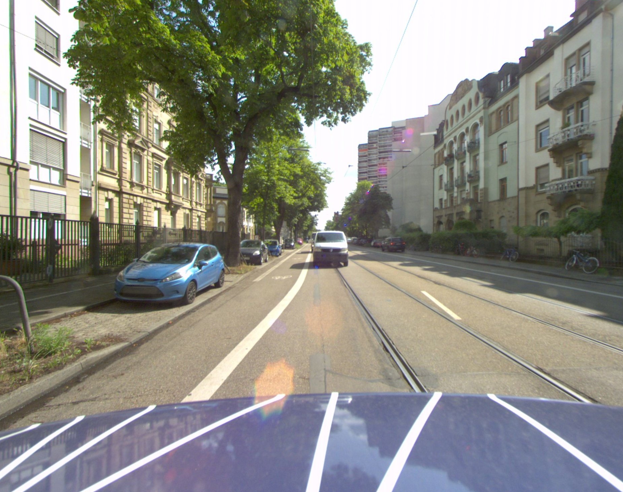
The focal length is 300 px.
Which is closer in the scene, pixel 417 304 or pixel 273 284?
pixel 417 304

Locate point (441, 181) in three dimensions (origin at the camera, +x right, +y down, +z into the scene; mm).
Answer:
(19354, -9515, 43304)

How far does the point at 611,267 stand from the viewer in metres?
11.9

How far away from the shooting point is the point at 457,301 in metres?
7.60

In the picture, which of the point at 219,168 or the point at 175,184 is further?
the point at 175,184

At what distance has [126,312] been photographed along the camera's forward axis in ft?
24.6

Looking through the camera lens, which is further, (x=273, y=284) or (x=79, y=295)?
(x=273, y=284)

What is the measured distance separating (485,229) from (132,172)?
28.8 metres

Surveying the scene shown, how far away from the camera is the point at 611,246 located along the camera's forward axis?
11.8 meters

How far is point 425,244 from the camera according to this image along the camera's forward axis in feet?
111

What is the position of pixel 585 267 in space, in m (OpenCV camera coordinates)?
(11.87, 0.96, 12.22)

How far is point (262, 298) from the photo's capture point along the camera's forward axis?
29.1 ft

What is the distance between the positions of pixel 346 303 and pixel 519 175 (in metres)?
26.4

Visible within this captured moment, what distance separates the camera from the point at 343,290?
981cm

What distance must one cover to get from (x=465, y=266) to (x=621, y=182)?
7.81 metres

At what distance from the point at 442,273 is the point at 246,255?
10331mm

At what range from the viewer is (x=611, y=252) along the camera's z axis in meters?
11.9

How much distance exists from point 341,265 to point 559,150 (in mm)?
17877

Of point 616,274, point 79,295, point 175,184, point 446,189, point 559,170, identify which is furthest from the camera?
point 446,189

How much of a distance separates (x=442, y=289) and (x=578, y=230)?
10.2 meters

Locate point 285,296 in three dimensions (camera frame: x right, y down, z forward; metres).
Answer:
(-0.67, 1.44, 8.82)

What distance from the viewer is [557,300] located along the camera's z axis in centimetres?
775

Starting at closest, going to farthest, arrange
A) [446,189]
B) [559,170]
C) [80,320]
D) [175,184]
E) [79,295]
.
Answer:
[80,320], [79,295], [559,170], [175,184], [446,189]
